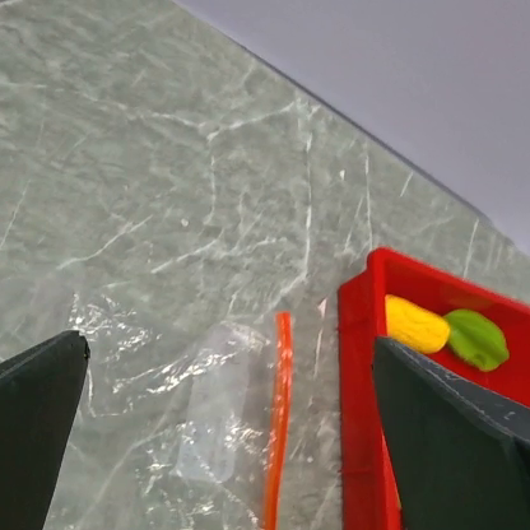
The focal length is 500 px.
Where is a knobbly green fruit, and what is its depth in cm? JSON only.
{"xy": [477, 340], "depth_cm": 60.4}
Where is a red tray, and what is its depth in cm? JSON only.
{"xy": [372, 528], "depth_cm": 42.1}
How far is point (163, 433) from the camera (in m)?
0.41
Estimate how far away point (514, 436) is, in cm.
7.7
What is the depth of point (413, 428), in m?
0.11
